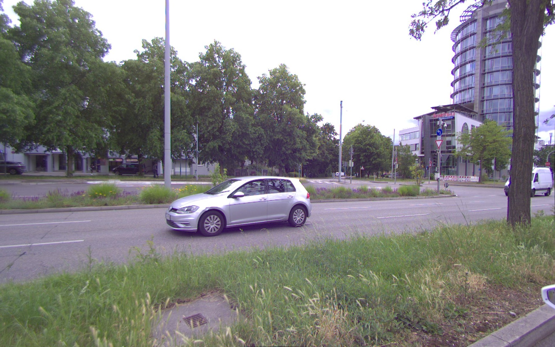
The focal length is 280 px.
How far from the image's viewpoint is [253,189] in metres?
7.69

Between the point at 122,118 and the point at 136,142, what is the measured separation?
2.74 meters

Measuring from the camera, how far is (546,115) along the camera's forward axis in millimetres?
13531

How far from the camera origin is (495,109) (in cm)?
7512

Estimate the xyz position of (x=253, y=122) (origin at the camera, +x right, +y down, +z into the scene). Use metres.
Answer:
(-3.08, -6.11, 34.29)

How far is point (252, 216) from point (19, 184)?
19952 mm

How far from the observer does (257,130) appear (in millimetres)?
33042

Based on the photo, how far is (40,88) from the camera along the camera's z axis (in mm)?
23323

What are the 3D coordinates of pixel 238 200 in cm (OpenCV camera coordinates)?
(-104, 62, 730)

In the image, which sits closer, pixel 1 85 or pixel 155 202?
pixel 155 202

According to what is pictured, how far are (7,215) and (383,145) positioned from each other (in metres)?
61.5

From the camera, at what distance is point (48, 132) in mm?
22940

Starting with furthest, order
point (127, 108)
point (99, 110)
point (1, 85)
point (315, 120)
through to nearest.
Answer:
point (315, 120), point (127, 108), point (99, 110), point (1, 85)

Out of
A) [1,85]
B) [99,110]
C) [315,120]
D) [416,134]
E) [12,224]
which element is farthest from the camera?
[416,134]

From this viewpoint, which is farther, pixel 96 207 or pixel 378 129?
pixel 378 129

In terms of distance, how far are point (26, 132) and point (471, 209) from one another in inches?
1314

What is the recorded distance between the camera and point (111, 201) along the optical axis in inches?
474

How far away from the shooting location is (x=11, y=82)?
20337mm

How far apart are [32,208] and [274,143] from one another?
3072 centimetres

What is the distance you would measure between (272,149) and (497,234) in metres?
31.5

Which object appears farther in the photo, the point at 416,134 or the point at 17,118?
the point at 416,134

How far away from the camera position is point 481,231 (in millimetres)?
6209

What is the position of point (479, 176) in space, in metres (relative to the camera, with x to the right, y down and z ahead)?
(36.32, 0.10, 51.74)
